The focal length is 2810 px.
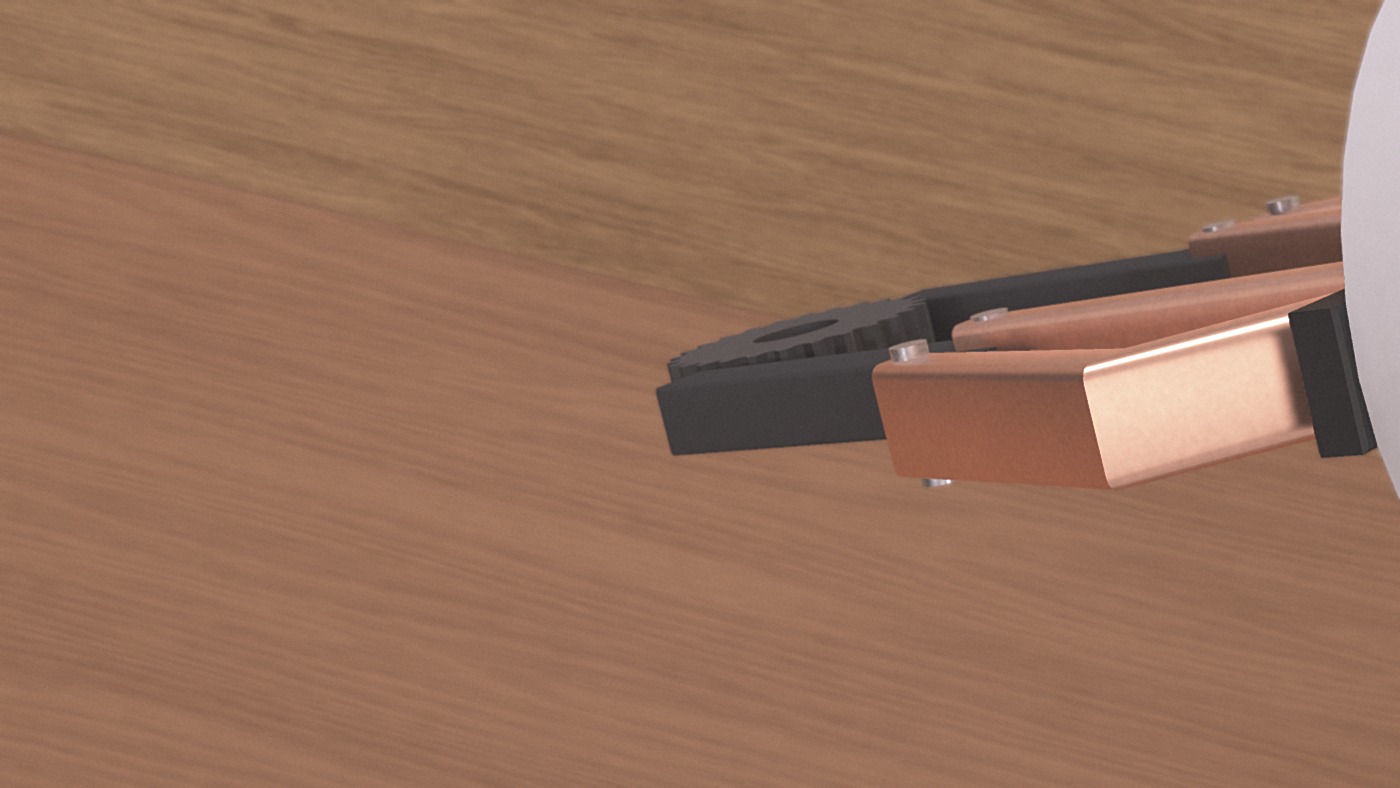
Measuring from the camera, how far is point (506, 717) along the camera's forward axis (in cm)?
62.9

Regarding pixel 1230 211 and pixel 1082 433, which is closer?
pixel 1082 433

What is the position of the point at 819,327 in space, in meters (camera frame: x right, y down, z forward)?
(0.017, -0.009, 0.399)

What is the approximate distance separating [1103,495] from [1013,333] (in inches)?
12.89

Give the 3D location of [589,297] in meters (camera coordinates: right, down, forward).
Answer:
(-0.027, -0.023, 0.677)

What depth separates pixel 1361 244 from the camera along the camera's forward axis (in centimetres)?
27.6

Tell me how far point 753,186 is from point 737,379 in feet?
4.607

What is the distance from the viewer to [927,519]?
648 mm

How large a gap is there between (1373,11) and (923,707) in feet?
4.207

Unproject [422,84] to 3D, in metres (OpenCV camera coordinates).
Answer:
(-0.178, -0.199, 1.800)

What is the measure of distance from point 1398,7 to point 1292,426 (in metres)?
0.044

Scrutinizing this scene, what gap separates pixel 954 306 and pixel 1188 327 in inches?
3.36

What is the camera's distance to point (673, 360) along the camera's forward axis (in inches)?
15.66

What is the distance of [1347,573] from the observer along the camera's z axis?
64.0 centimetres

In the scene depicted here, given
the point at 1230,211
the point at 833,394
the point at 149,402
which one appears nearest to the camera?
the point at 833,394

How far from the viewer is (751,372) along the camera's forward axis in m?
0.365

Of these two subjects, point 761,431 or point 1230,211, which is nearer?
point 761,431

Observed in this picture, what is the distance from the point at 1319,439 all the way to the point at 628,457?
38.4cm

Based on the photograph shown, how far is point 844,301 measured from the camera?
67.78 inches

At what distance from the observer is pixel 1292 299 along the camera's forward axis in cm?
30.4

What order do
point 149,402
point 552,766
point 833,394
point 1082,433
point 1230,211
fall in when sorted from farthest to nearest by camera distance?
point 1230,211, point 149,402, point 552,766, point 833,394, point 1082,433

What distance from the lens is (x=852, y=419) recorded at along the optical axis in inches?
13.69
